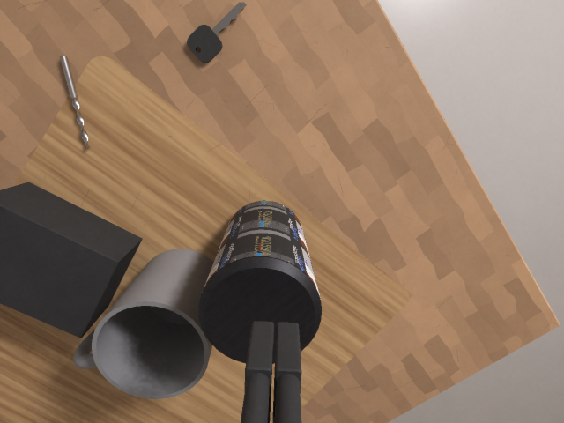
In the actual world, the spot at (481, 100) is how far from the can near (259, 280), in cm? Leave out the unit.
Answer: 119.6
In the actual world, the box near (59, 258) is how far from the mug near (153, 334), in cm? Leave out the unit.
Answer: 9.8
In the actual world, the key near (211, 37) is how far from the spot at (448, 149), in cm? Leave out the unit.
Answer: 20.5
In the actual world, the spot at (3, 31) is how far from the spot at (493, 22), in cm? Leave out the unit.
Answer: 123.4
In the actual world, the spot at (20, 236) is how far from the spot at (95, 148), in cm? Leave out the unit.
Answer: 8.3
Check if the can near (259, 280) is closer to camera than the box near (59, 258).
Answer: Yes.
